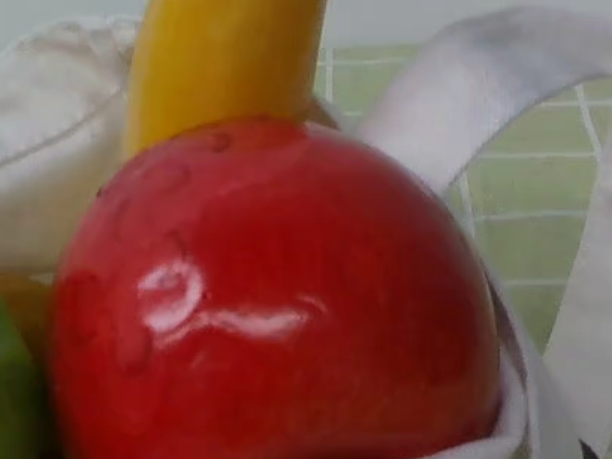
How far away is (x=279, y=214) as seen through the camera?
208mm

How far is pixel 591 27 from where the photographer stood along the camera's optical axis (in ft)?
0.940

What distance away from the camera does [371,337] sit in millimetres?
208

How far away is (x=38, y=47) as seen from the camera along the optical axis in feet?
1.083

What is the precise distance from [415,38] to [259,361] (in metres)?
0.397

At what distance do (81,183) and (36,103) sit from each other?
0.022m

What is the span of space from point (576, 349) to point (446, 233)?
155 mm

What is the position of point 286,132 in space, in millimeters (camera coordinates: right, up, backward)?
(-3, 16, -226)

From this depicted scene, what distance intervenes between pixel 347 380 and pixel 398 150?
6.1 cm

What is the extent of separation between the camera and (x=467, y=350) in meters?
0.219

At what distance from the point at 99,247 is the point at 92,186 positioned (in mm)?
106

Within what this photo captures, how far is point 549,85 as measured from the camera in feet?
0.850

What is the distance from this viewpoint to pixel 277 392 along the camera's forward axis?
20.7 cm

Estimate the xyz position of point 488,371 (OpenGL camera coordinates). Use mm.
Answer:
(30, -24, -227)

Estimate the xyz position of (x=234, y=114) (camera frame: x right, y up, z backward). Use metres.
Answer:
(-0.013, 0.021, -0.244)

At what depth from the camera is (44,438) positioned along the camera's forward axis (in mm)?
243

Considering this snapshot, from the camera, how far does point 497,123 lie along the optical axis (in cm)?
24.9

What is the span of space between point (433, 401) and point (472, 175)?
11.21 inches
